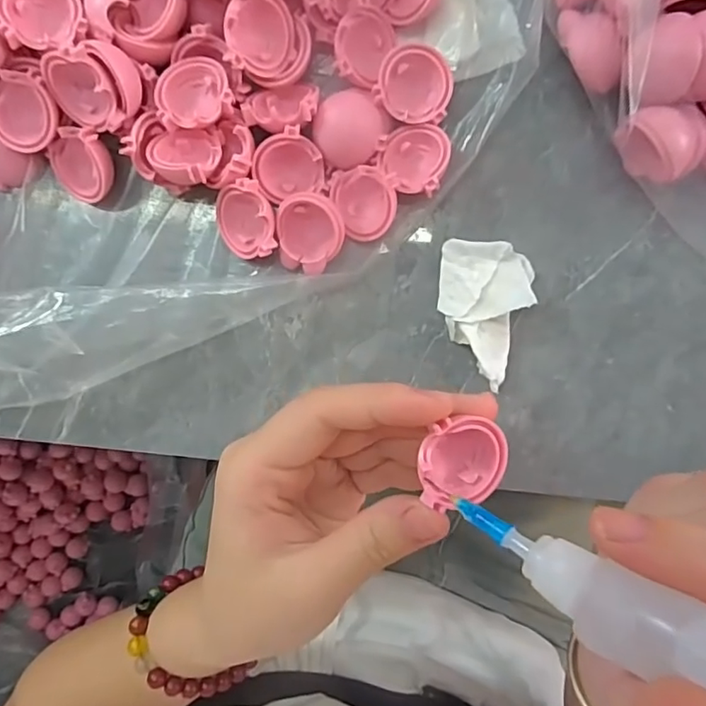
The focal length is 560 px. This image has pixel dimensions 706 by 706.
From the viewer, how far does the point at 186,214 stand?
24.8 centimetres

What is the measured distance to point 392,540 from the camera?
0.577 feet

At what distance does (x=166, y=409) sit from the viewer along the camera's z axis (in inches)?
10.01

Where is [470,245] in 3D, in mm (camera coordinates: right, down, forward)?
(50, -45, 237)

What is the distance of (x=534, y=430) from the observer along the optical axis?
24.8cm

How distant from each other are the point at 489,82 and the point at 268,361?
0.485 ft

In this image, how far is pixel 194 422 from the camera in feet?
0.835

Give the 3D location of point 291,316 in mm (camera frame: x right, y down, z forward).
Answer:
(-27, -16, 251)

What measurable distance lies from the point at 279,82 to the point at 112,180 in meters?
0.082

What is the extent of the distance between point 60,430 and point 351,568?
159 mm

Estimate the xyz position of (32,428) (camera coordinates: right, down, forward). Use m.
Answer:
(-0.148, 0.035, 0.256)

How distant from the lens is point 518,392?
24.8 cm

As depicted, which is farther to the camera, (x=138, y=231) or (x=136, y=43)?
(x=138, y=231)

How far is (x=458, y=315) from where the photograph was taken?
237mm

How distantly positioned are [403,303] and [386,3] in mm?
121

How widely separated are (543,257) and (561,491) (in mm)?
104

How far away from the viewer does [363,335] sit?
0.250 m

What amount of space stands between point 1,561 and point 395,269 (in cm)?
79.3

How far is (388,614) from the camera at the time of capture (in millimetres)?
363
